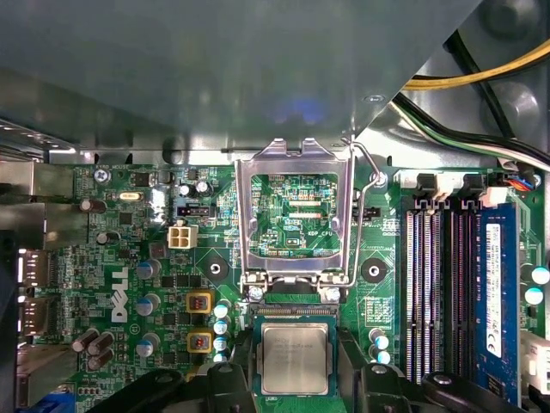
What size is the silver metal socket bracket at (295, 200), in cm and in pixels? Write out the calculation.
Actual size ≈ 5.9 cm
Edges: (294, 153), (297, 281)
Size in pixels = √((297 - 294)² + (281 - 153)²) = 128 px
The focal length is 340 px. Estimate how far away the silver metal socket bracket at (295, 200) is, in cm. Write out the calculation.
Distance from the camera = focal length × actual size / size in pixels = 340 × 5.9 / 128 = 15.7 cm
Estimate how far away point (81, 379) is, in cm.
16.2
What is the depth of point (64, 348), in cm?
15.6
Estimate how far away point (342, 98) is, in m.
0.096
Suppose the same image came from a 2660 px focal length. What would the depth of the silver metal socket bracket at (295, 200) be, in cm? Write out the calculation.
Distance from the camera = focal length × actual size / size in pixels = 2660 × 5.9 / 128 = 122.6 cm
